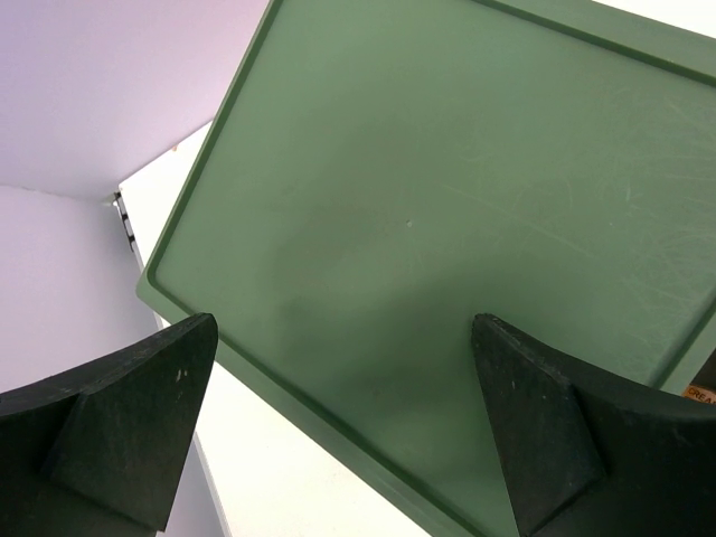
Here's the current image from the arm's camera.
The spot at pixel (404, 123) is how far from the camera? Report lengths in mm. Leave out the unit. 160
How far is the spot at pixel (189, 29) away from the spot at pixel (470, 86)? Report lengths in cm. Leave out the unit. 29.1
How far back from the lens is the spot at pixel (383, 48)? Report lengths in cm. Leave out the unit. 16.2
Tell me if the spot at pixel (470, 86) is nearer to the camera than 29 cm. yes
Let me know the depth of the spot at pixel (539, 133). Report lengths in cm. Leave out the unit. 14.6
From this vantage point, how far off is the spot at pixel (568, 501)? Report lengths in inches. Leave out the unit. 3.2
